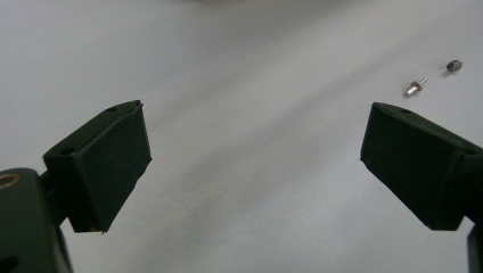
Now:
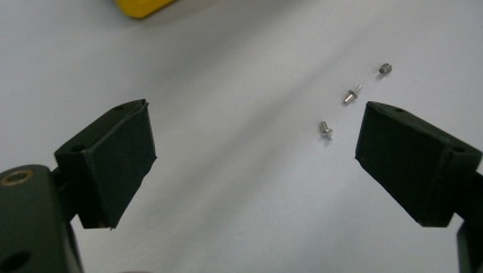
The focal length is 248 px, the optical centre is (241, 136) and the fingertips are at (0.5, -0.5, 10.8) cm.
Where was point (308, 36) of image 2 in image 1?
[367, 29]
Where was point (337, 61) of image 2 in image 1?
[399, 54]
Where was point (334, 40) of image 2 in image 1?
[396, 34]
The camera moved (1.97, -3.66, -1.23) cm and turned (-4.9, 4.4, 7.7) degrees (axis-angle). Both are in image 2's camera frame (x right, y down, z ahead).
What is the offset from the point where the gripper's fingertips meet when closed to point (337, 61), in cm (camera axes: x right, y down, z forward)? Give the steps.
Same point in image 1: (399, 54)
Lens distortion: small
Corrected for the turn = (399, 54) rotated by (4.9, -4.4, -7.7) degrees = (365, 15)
Disparity in y = 15 - 61 = -46 px
Pixels from centre = 15 - 136 = -121 px
Depth = (focal length * move down - pixels from centre * move ahead) / disparity = (248 * (-3.66) - (-121) * (-1.23)) / (-46) = (-907.68 - 148.83) / (-46) = -1056.51 / (-46) = 23.0 cm
Right of the camera = (x - centre x) * depth / focal length = (337 - 241) * 23.0 / 248 = 8.9 cm
Down from the camera = (y - centre y) * depth / focal length = (61 - 136) * 23.0 / 248 = -7.0 cm
Offset = (right, down, depth) - fingertips = (8.9, -7.0, 23.0) - (0.5, -0.5, 10.8) = (8.4, -6.5, 12.2) cm
Between the fingers? no
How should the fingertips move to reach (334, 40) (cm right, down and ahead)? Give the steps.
Same point in image 1: (396, 34)
Lens distortion: small
Corrected for the turn = (396, 34) rotated by (4.9, -4.4, -7.7) degrees = (360, -6)
Disparity in y = -6 - 40 = -46 px
Pixels from centre = -6 - 136 = -142 px
Depth = (focal length * move down - pixels from centre * move ahead) / disparity = (248 * (-3.66) - (-142) * (-1.23)) / (-46) = (-907.68 - 174.66) / (-46) = -1082.34 / (-46) = 23.5 cm
Right of the camera = (x - centre x) * depth / focal length = (334 - 241) * 23.5 / 248 = 8.8 cm
Down from the camera = (y - centre y) * depth / focal length = (40 - 136) * 23.5 / 248 = -9.1 cm
Offset = (right, down, depth) - fingertips = (8.8, -9.1, 23.5) - (0.5, -0.5, 10.8) = (8.3, -8.6, 12.7) cm
Between the fingers? no
